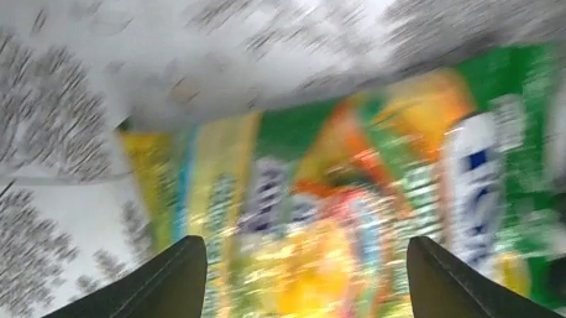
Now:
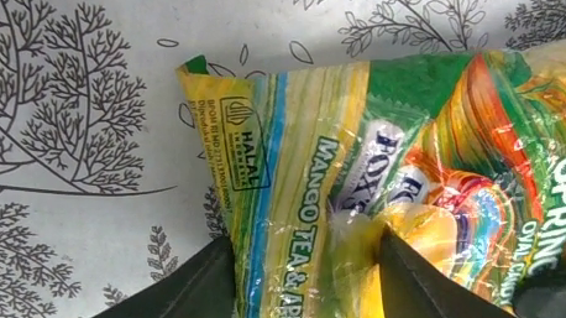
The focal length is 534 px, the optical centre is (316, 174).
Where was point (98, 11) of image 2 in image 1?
[62, 52]
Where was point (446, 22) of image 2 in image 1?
[332, 24]
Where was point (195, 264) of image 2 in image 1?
on the gripper
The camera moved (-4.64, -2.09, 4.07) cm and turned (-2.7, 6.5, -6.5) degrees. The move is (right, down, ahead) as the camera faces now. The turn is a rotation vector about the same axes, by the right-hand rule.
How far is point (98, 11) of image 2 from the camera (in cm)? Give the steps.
Match in image 1: (62, 52)
Lens distortion: small
Without the rotation = (62, 52) rotated by (2.7, -6.5, 6.5) degrees = (-2, -17)
Disparity in x = -2 - 98 = -100 px
Pixels from centre = -2 - 316 = -318 px
Depth = (focal length * move right - pixels from centre * move ahead) / disparity = (534 * (-4.64) - (-318) * 4.07) / (-100) = (-2477.76 - (-1294.26)) / (-100) = -1183.5 / (-100) = 11.8 cm
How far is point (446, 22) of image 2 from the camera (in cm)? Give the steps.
Match in image 1: (332, 24)
Lens distortion: small
Without the rotation = (332, 24) rotated by (2.7, -6.5, 6.5) degrees = (290, -4)
Disparity in x = 290 - 446 = -156 px
Pixels from centre = 290 - 316 = -26 px
Depth = (focal length * move right - pixels from centre * move ahead) / disparity = (534 * (-4.64) - (-26) * 4.07) / (-156) = (-2477.76 - (-105.82)) / (-156) = -2371.94 / (-156) = 15.2 cm
